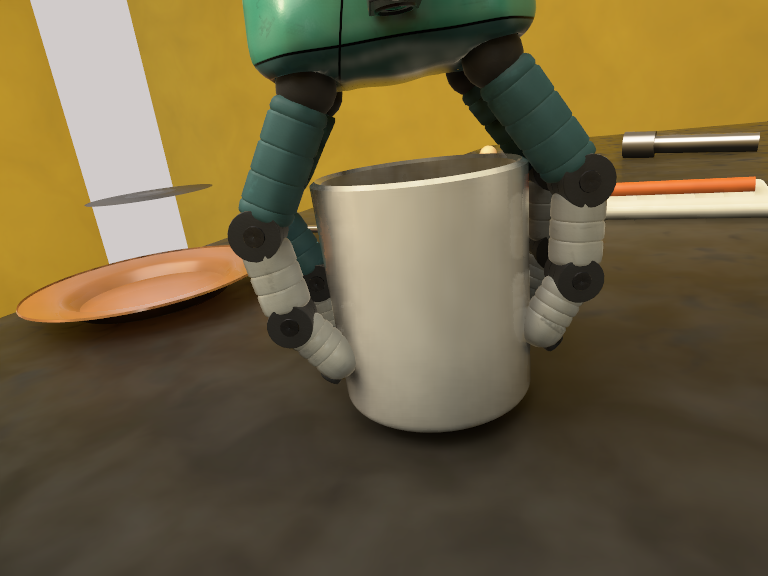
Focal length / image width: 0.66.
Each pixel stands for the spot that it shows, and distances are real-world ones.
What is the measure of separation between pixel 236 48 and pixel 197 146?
73.6 centimetres

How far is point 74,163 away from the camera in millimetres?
2794

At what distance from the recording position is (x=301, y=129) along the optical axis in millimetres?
161

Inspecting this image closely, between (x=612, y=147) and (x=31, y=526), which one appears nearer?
(x=31, y=526)

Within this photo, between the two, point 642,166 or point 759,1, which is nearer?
point 642,166

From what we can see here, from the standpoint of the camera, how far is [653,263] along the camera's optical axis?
0.35 meters

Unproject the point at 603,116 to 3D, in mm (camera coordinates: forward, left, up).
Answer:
(2304, -977, 763)

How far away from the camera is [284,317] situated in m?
0.18

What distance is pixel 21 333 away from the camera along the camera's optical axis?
370mm

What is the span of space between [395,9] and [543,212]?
103 mm

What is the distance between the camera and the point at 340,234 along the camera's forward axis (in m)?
0.17

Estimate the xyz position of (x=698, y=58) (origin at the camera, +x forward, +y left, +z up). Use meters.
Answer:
(2.077, -1.262, 0.921)

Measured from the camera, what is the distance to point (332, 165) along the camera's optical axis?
10.032ft

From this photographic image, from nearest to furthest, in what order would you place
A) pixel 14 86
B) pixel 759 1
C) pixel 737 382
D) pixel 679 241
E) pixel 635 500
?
1. pixel 635 500
2. pixel 737 382
3. pixel 679 241
4. pixel 759 1
5. pixel 14 86

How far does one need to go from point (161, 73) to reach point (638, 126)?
115.90 inches

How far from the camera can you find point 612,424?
0.615ft

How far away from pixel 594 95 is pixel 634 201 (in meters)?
2.09

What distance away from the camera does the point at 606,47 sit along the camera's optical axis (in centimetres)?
221.2

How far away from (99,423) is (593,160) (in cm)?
23.1

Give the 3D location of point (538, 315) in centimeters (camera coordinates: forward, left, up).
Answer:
(18.5, -5.5, -1.0)

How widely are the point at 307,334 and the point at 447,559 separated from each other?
84mm

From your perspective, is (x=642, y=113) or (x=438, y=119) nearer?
(x=642, y=113)

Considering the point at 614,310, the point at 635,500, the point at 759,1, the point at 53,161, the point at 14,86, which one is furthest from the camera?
the point at 53,161
